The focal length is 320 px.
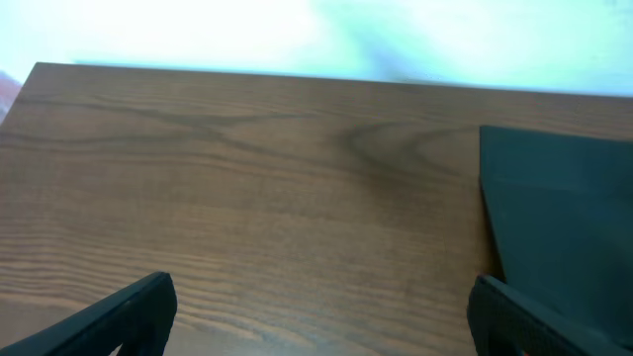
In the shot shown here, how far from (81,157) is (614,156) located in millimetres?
713

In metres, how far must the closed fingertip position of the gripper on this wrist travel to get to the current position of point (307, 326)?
0.289

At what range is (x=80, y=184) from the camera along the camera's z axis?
1.436ft

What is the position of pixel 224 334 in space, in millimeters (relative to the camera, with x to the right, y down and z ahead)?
(-106, 174, 356)

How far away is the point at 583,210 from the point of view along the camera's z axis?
36.5 cm

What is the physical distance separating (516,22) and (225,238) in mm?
429

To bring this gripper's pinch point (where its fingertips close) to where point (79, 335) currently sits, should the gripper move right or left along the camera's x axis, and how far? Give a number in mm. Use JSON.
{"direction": "left", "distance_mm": 44}

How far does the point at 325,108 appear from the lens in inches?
17.94

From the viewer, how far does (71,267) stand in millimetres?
396

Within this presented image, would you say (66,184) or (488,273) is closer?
(488,273)

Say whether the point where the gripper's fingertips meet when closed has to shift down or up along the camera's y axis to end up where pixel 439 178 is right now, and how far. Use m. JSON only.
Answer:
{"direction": "up", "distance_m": 0.033}

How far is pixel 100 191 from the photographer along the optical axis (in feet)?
1.416

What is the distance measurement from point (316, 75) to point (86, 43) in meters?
0.360

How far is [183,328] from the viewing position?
36.1 cm

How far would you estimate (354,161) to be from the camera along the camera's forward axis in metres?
0.422

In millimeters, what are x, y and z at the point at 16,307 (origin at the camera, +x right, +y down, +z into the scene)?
(-364, 155, 383)

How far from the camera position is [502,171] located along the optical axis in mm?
402

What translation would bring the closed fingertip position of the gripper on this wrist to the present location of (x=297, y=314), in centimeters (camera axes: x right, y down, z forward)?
(-2.3, 11.9, 26.3)

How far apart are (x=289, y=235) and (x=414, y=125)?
22.3 centimetres

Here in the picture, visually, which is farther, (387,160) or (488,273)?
(387,160)

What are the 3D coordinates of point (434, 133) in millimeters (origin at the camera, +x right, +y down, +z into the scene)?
(155, -61, 429)

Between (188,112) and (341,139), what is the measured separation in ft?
0.752

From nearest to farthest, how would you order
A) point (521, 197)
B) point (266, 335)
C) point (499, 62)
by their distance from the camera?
point (266, 335) → point (521, 197) → point (499, 62)

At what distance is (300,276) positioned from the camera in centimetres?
37.3

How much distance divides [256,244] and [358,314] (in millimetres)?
143

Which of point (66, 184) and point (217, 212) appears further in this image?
point (66, 184)

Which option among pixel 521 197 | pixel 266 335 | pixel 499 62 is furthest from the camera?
pixel 499 62
